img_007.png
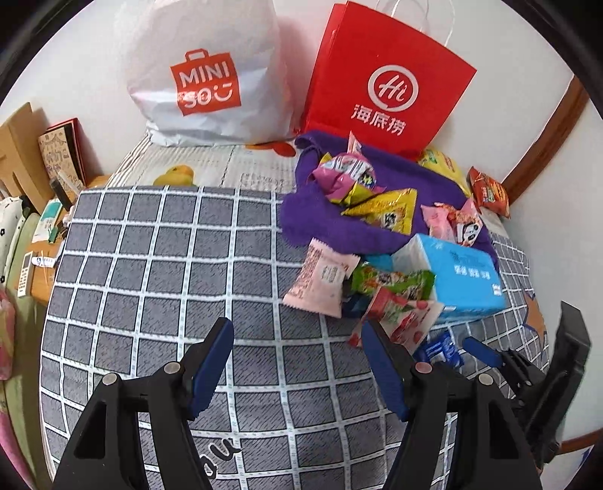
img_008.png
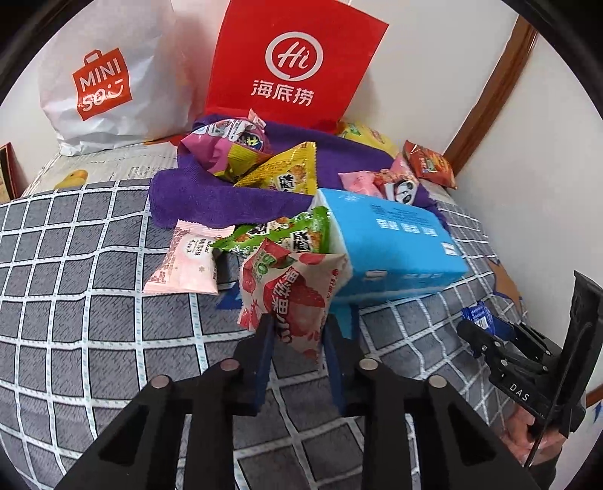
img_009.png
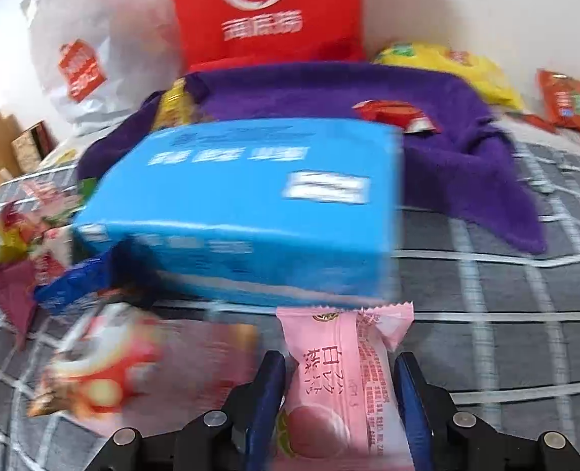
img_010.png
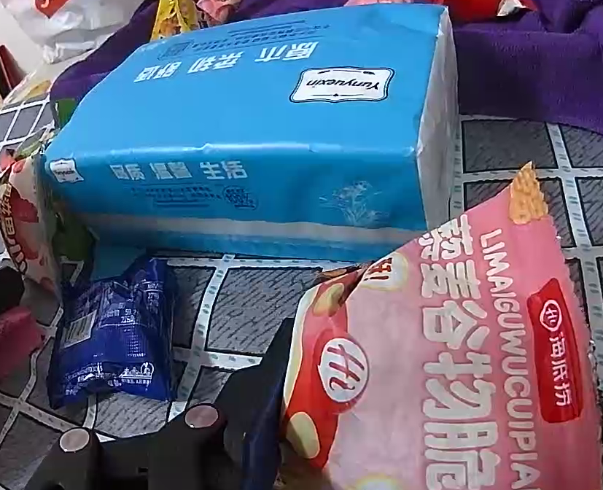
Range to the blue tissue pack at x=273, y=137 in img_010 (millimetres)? ~116 millimeters
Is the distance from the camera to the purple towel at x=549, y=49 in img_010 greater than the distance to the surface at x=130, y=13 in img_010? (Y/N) N
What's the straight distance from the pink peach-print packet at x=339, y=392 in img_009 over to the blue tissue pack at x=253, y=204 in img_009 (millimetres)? ~71 millimeters
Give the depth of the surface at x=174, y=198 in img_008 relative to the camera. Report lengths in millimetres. ~167 millimeters
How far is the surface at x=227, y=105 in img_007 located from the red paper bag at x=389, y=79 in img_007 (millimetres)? ~240 millimeters
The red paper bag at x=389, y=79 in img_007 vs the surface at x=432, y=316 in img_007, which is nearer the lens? The surface at x=432, y=316 in img_007
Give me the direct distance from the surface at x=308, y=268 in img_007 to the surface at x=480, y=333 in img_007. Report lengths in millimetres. ~271 millimeters
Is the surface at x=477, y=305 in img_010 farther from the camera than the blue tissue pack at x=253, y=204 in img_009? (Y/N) N
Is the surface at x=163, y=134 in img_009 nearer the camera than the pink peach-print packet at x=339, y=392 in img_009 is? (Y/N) N
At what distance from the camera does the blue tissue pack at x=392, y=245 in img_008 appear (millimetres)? ~163 millimeters
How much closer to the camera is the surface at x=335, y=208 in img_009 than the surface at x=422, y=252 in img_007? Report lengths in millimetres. 109 millimeters
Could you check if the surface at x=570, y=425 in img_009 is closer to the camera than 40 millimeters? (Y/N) N
